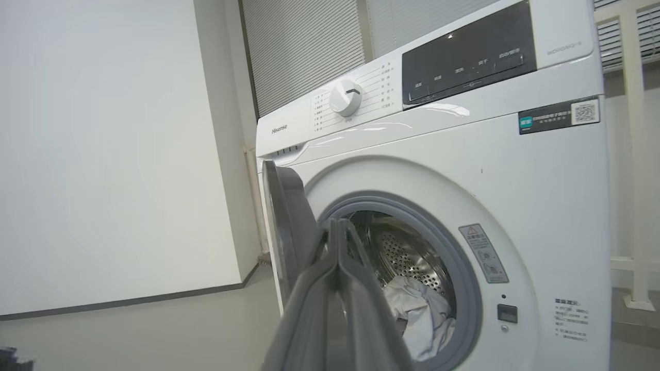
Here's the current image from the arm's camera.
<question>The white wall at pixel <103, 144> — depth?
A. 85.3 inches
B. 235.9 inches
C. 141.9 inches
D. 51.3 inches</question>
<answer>D</answer>
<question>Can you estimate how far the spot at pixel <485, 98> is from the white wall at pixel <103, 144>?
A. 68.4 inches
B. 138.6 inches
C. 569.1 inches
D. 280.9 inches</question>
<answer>A</answer>
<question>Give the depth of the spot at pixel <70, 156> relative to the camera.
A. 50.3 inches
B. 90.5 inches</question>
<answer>A</answer>
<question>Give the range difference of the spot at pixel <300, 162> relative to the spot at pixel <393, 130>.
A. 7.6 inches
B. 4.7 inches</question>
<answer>B</answer>
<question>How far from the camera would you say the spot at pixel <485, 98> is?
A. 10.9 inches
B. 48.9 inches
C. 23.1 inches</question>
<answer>A</answer>
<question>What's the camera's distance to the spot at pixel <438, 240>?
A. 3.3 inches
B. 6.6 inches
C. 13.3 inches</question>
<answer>C</answer>
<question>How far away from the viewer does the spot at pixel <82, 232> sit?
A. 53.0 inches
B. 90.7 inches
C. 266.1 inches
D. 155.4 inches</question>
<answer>A</answer>
